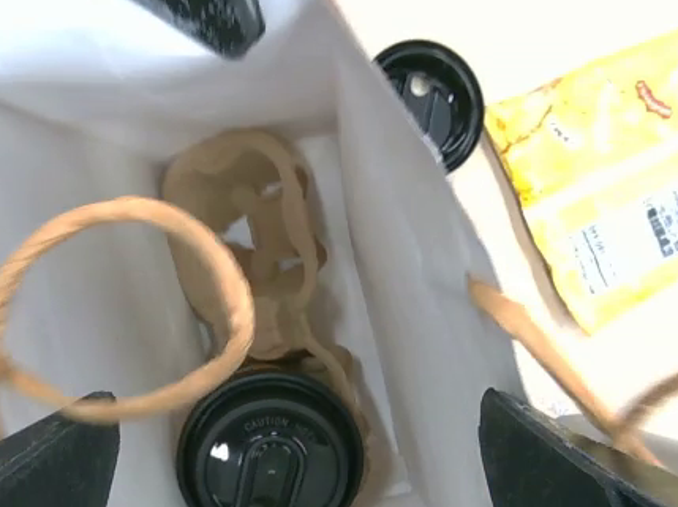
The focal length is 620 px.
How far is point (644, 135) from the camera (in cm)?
43.1
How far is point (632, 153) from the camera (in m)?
0.43
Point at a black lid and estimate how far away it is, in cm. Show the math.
Pixel: (433, 79)
Edge pixels: (407, 42), (475, 143)
Span in pixels = √((475 − 407)² + (143 − 42)²) = 122 px
True span ≈ 7.9 cm
Depth = focal length × true span / span in pixels = 620 × 7.9 / 122 = 40.1 cm
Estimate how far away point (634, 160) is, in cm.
43.0
